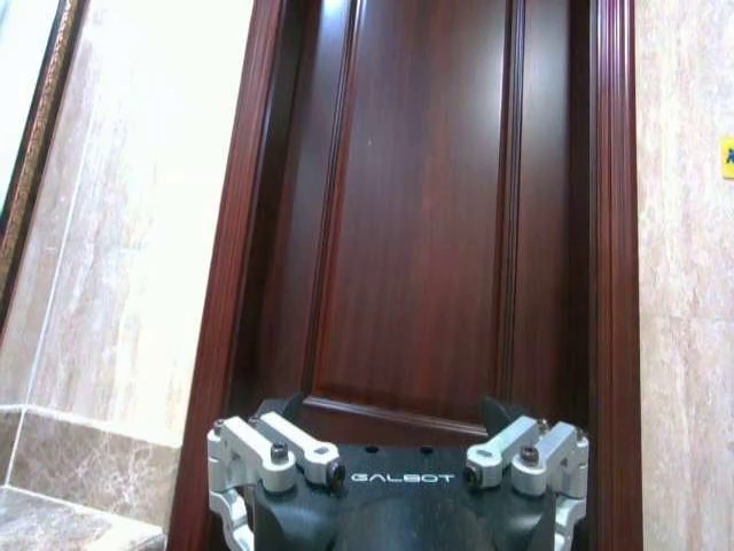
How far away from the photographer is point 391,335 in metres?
0.807

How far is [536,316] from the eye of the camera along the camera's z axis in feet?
2.538

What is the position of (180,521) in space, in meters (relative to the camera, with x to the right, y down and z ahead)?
(-0.354, 0.337, 0.675)

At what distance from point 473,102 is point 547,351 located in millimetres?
457

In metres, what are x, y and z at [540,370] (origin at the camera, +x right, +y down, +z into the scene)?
(0.338, 0.142, 0.753)

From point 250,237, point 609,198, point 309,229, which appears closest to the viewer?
point 609,198

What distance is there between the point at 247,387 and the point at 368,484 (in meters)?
0.725

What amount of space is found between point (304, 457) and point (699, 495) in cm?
74.7

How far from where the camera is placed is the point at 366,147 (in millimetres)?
897

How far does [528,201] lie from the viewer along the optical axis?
2.690 ft

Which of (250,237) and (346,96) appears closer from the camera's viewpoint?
(250,237)

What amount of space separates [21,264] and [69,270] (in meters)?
0.121

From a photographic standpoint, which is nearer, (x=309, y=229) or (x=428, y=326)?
(x=428, y=326)

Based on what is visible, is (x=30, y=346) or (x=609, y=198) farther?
(x=30, y=346)

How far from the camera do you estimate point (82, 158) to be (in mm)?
891

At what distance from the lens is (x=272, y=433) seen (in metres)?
0.149

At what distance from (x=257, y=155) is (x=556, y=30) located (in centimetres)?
73.0

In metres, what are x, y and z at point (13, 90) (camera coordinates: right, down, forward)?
(-0.900, -0.347, 0.925)

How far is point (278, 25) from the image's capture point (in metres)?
0.878

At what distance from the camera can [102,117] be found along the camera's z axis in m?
0.909

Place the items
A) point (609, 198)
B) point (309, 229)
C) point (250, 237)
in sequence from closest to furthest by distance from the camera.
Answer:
point (609, 198) → point (250, 237) → point (309, 229)

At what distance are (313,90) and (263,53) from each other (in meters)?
0.136

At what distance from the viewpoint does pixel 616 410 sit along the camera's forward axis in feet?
2.044
